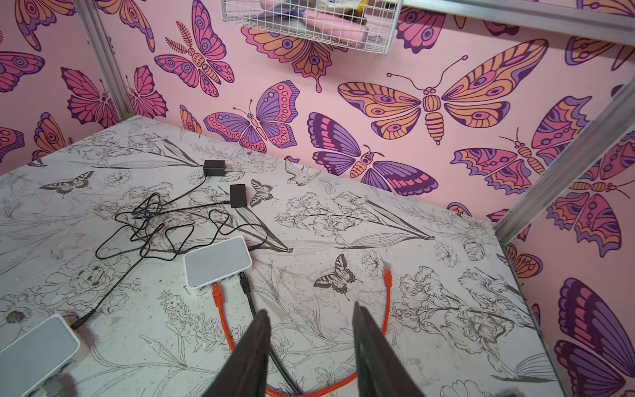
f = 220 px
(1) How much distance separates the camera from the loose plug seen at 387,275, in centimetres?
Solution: Its depth is about 42.6 centimetres.
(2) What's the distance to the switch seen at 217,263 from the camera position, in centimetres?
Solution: Somewhere near 38.4 centimetres.
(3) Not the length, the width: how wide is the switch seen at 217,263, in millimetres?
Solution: Around 66 millimetres across.
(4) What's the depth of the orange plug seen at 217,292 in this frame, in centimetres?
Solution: Close to 35.8 centimetres.
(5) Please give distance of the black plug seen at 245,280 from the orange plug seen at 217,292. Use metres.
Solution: Approximately 0.045 metres.
